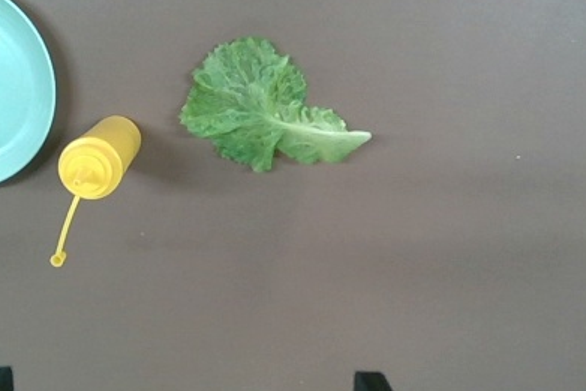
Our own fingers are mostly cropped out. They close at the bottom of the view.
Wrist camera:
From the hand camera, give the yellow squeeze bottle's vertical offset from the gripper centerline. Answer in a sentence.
Moving 1.5 in up aligns it.

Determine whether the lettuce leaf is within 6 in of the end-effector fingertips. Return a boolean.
False

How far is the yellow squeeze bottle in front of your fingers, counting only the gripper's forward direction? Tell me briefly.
Estimated 10.4 in.

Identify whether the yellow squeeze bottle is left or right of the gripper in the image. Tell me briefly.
From what I can see, left.

